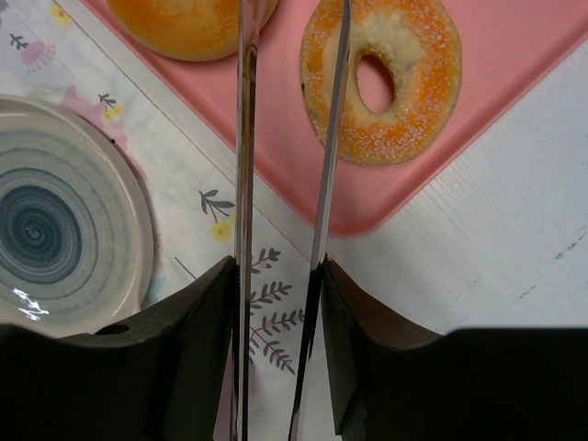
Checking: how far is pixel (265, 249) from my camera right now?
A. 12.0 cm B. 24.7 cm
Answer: B.
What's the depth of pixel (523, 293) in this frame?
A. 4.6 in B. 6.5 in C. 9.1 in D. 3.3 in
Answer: C.
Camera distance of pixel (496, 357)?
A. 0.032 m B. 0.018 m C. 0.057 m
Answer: A.
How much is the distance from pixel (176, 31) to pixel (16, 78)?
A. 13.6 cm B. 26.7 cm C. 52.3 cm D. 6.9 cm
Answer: A.
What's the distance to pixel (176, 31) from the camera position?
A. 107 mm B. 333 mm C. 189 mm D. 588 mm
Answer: C.
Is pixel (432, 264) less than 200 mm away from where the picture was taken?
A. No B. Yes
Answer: A.
